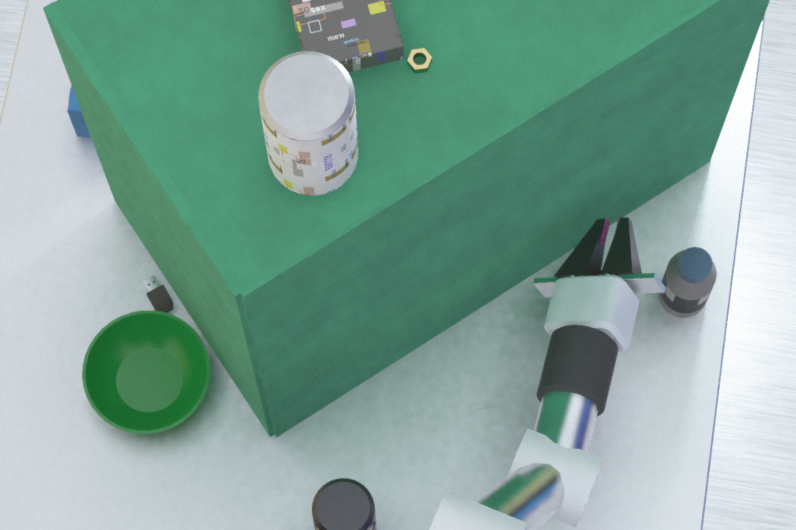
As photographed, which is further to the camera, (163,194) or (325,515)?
(325,515)

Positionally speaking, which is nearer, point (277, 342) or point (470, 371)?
point (277, 342)

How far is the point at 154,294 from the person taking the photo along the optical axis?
209.8cm

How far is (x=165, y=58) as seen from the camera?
1.698m

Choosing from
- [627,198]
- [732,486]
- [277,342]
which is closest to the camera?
[277,342]

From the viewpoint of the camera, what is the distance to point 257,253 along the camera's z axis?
165.1cm

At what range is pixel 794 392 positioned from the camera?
2962mm

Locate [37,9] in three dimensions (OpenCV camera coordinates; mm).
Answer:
(-347, -246, 2192)

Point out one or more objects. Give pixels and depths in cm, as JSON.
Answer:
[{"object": "plug", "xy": [158, 296], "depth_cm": 209.7}, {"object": "can", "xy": [309, 122], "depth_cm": 155.1}]

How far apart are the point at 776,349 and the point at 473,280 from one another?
107.6 centimetres

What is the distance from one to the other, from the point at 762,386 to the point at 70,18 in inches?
58.59

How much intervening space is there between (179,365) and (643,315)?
42.9 centimetres

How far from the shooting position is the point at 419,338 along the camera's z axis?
6.761ft

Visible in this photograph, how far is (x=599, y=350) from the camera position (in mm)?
1937

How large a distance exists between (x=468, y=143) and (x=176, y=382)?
0.513 m

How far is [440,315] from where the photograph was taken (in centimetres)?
203.7

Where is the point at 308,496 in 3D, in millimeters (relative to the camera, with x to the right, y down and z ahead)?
(-81, 208, 2048)

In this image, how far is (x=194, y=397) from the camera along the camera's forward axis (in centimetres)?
205.6
